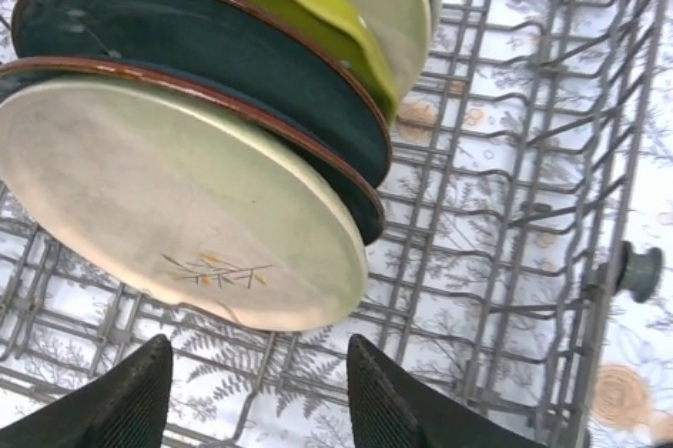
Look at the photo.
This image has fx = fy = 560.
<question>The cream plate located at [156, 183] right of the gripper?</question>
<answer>no</answer>
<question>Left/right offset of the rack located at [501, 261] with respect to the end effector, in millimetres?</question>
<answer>156mm right</answer>
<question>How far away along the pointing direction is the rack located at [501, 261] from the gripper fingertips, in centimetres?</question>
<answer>approx. 16.0cm</answer>
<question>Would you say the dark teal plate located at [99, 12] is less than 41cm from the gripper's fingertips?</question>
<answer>yes</answer>
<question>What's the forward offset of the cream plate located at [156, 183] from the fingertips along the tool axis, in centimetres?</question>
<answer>approx. 13.0cm</answer>
